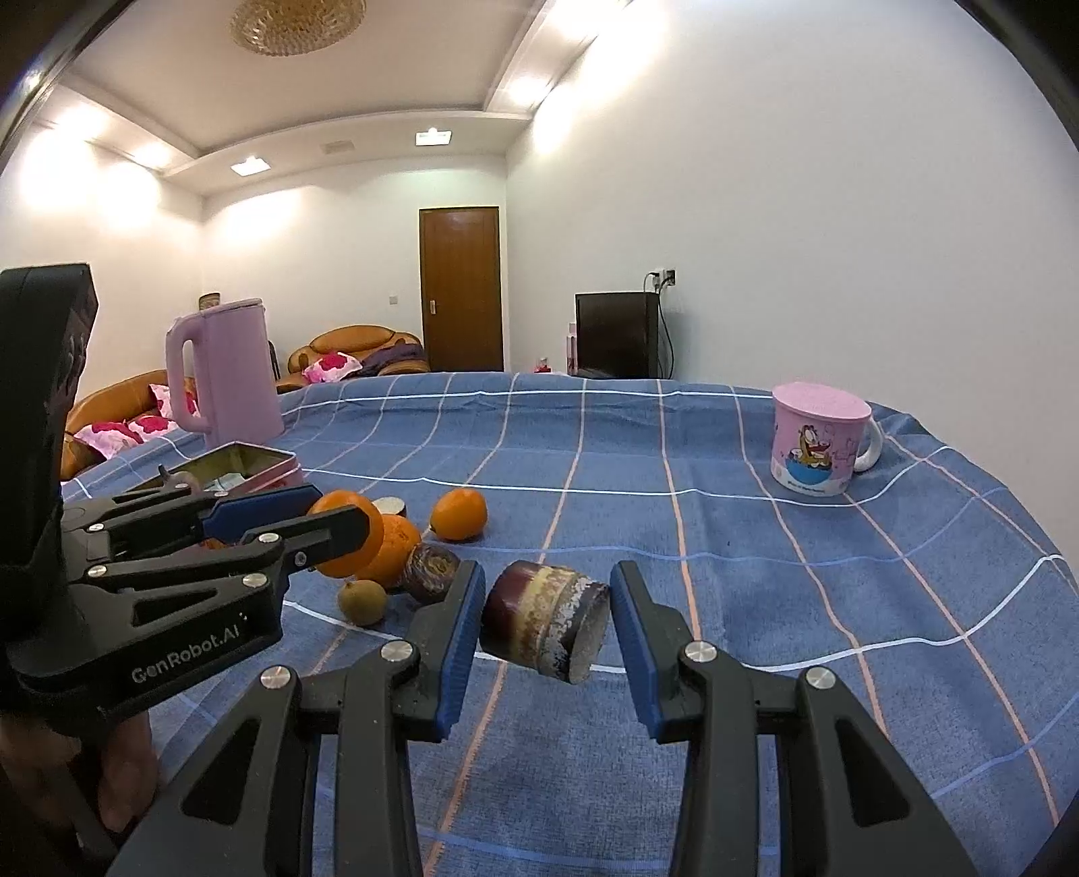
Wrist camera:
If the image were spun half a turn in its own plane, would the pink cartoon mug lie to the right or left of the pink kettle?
Left
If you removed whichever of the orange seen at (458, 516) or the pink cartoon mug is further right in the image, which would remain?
The orange
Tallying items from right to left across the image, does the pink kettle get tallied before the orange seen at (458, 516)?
No
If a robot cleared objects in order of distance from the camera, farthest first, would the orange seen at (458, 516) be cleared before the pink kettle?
No
